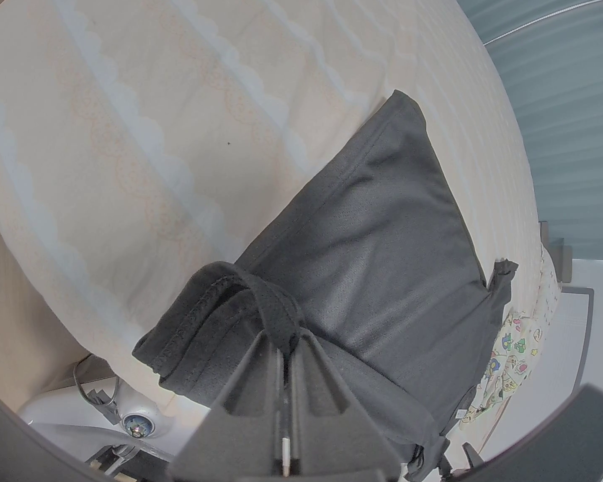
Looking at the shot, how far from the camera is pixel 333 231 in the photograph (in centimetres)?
14.6

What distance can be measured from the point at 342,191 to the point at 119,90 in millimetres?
157

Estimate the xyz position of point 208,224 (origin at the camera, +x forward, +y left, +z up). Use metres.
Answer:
(0.115, 0.052, 0.009)

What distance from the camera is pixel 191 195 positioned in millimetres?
110

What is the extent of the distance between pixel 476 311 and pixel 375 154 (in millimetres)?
326

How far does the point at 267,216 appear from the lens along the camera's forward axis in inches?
5.18

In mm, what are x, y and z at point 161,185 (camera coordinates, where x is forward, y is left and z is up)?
(101, 75, 29)

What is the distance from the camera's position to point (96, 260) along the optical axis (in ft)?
0.28

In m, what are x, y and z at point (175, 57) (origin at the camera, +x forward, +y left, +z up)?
(0.096, 0.079, 0.115)

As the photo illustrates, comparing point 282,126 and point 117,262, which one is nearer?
point 117,262

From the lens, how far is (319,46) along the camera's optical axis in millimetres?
147

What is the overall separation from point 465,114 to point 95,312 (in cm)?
52.5

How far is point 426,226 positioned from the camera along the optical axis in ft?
0.68

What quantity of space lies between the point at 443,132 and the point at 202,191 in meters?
0.30

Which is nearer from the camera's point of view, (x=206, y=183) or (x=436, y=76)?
(x=206, y=183)

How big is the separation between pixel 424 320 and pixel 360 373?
0.311 feet

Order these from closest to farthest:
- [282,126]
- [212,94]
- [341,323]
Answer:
[212,94]
[282,126]
[341,323]

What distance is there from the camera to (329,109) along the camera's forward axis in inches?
5.99

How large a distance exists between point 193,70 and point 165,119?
0.131 feet

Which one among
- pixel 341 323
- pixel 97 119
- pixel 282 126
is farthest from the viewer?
pixel 341 323

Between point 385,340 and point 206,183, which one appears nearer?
point 206,183

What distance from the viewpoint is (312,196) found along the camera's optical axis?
0.447ft

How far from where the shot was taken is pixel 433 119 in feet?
0.76
